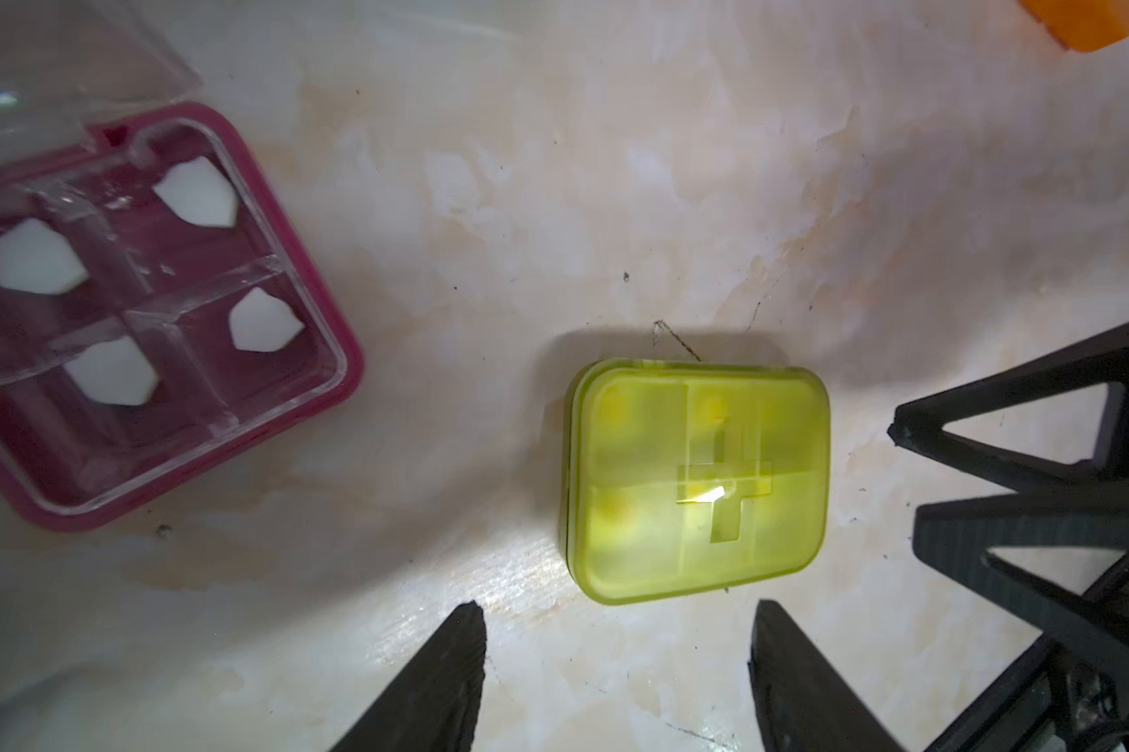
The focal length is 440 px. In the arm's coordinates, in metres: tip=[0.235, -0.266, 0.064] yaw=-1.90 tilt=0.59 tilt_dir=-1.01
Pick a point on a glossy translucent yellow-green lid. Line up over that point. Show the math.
Glossy translucent yellow-green lid: at (697, 444)
Spot straight below the gripper: (561, 566)
Error right in the image ≈ 0.042 m
Error up in the image ≈ 0.031 m
Image right, in the arm's axes = (cos(yaw), sin(yaw)) = (cos(-1.90), sin(-1.90)) = (-0.323, -0.946)
Image up, in the arm's axes = (-sin(yaw), cos(yaw)) = (0.946, -0.323)
Move = error right × image right + error up × image up = 0.042 × (-0.323, -0.946) + 0.031 × (0.946, -0.323) = (0.016, -0.050) m
Target = tip + move = (0.235, -0.266) + (0.016, -0.050) = (0.251, -0.316) m
Length of the move = √(0.016² + (-0.050)²) = 0.052 m
Lined up before the move (within 0.02 m)? 0.052 ≥ 0.02, so no
